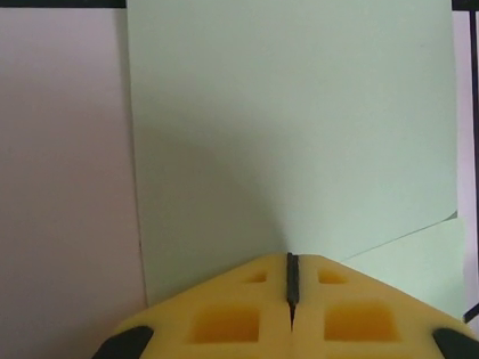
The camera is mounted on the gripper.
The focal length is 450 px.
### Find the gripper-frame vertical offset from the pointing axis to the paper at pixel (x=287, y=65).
39 millimeters up.

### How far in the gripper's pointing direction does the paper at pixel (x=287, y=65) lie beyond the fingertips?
21 millimeters.

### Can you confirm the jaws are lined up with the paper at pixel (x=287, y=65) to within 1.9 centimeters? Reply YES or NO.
NO.

